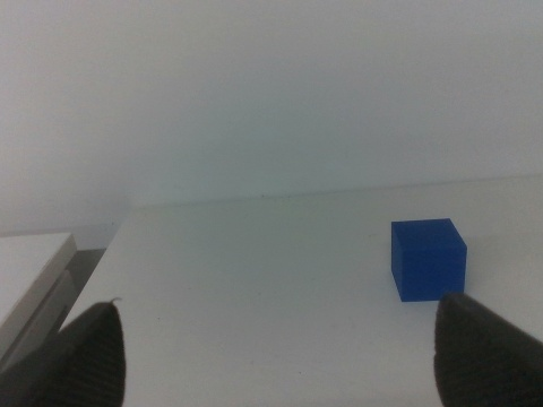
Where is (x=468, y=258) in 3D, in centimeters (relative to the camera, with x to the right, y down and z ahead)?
(18.1, 5.0, 47.6)

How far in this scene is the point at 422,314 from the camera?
409 millimetres

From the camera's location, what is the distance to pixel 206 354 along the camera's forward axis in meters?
0.391

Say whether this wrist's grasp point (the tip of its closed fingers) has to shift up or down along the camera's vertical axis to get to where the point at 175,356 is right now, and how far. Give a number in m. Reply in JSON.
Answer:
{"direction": "down", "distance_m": 0.086}

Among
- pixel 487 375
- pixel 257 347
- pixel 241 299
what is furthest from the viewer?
pixel 241 299

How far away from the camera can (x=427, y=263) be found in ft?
1.322

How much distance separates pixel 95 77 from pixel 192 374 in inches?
14.54

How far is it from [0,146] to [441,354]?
631 mm

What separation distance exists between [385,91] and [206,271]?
0.938ft

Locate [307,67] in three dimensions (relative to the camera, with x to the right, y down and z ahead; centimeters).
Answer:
(4.0, -15.2, 57.3)

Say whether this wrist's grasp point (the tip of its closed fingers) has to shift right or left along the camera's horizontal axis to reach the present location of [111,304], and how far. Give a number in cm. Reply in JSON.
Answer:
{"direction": "left", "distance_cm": 3.7}

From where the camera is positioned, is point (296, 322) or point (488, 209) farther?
point (488, 209)

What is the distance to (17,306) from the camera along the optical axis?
477 millimetres

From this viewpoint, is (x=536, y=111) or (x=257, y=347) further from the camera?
(x=536, y=111)

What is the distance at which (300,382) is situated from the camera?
0.356 metres

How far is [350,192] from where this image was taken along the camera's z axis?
634 mm

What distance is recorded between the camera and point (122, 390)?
0.117 m

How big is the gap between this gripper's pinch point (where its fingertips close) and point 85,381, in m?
0.044

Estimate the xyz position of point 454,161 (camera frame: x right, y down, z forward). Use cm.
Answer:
(21.8, -5.1, 61.9)

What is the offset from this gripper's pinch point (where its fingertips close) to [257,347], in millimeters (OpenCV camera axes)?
(-13, 79, 273)

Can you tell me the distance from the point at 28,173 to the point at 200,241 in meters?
0.251

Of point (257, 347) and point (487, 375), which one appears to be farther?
point (257, 347)

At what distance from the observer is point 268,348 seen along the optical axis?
0.390 meters

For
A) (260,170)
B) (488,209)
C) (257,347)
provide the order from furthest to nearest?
1. (260,170)
2. (488,209)
3. (257,347)

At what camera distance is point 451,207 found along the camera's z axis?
0.574 m

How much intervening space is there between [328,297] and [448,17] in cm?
32.9

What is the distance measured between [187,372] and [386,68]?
38.7 centimetres
